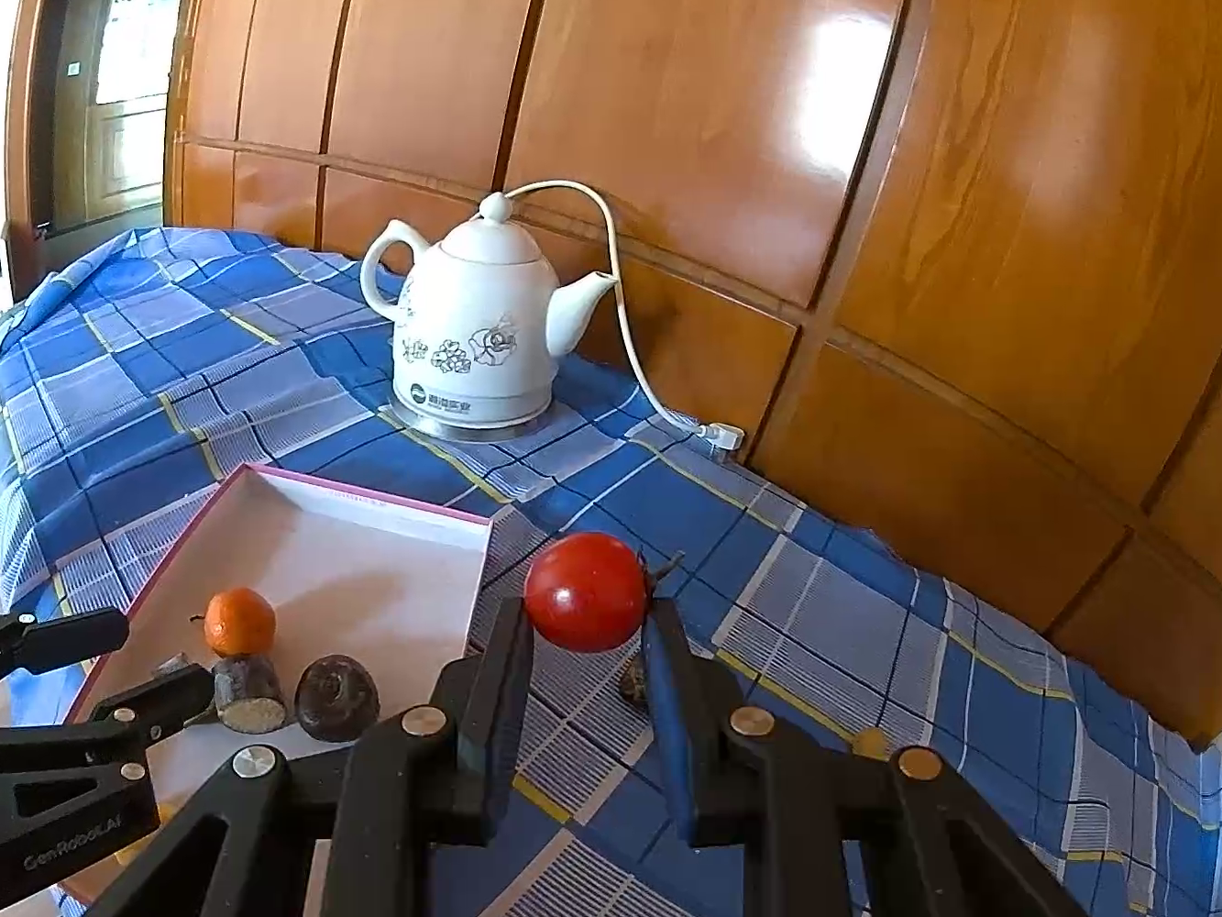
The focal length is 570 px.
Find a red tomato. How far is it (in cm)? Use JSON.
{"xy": [584, 590], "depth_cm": 10.9}
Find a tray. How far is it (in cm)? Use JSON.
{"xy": [379, 502], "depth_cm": 35.2}
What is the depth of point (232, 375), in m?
0.45
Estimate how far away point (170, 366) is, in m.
0.47
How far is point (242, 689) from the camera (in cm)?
21.1
